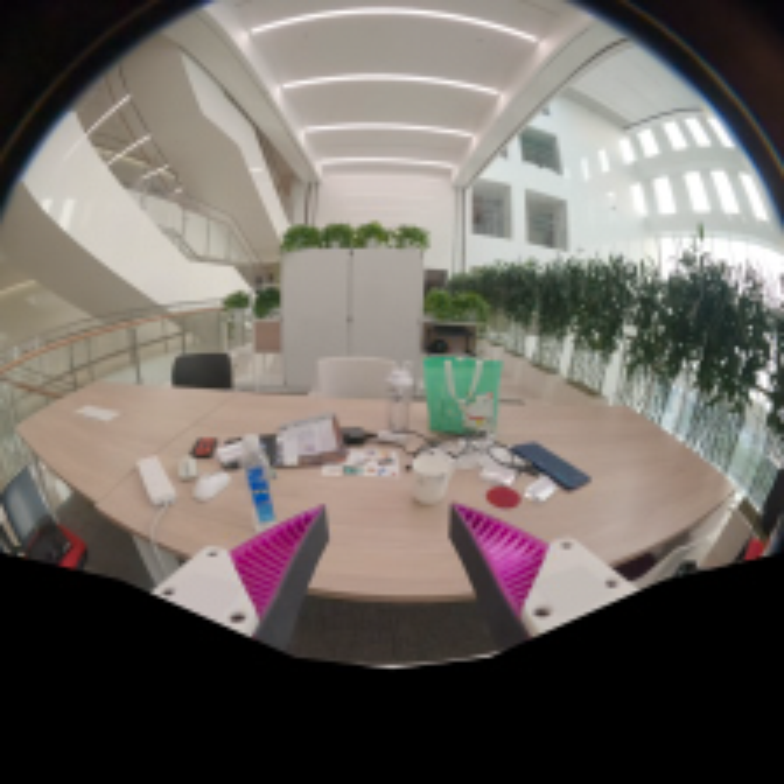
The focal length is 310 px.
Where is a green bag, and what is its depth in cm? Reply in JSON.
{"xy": [460, 393], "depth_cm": 102.9}
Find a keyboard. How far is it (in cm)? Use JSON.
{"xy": [561, 470], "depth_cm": 79.1}
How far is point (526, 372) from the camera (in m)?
3.86
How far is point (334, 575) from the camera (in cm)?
45.6
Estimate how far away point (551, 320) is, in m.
3.54
